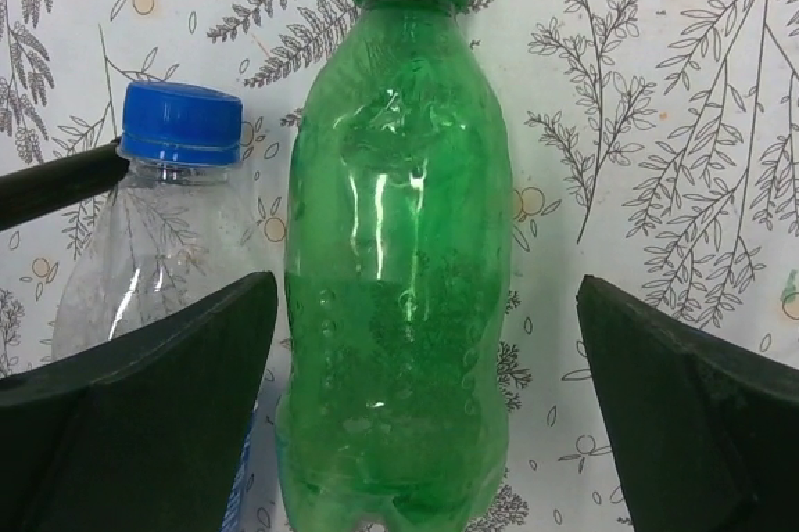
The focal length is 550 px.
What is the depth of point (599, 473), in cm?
18.4
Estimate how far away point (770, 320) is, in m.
0.167
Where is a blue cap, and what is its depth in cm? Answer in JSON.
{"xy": [181, 123], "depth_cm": 13.8}
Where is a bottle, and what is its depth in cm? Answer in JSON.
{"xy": [393, 424], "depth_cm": 12.1}
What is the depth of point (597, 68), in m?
0.163
